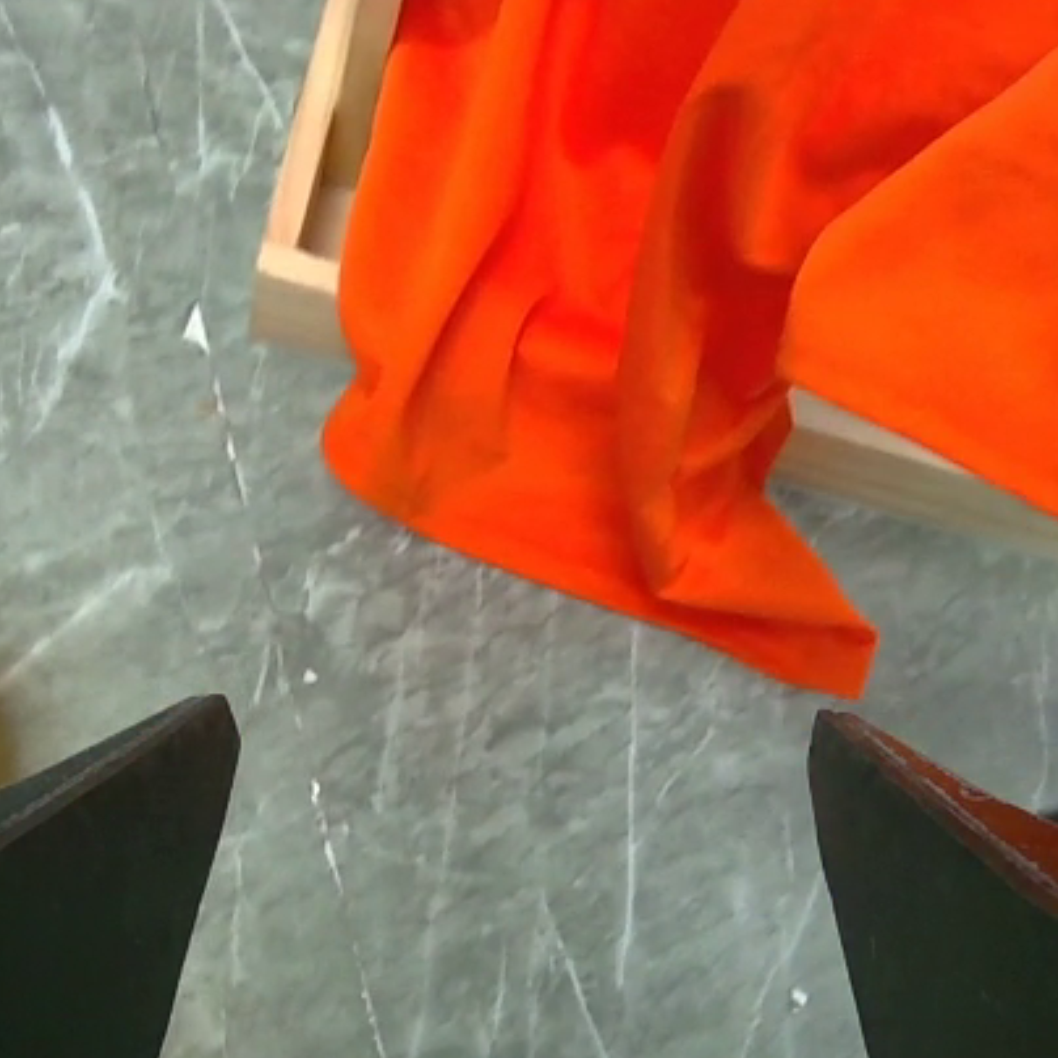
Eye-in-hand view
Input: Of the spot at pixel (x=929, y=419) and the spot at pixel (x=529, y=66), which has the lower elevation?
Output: The spot at pixel (x=529, y=66)
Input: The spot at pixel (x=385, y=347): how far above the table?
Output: 76 millimetres
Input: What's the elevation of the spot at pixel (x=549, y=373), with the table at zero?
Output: 48 millimetres
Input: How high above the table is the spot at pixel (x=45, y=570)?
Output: 0 millimetres
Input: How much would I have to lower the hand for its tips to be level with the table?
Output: 265 millimetres
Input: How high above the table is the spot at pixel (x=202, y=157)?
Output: 0 millimetres
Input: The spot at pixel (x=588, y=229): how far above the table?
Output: 84 millimetres
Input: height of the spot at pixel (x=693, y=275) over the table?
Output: 166 millimetres
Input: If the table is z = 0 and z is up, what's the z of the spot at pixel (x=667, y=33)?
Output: 152 millimetres
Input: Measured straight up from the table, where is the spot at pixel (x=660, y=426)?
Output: 106 millimetres
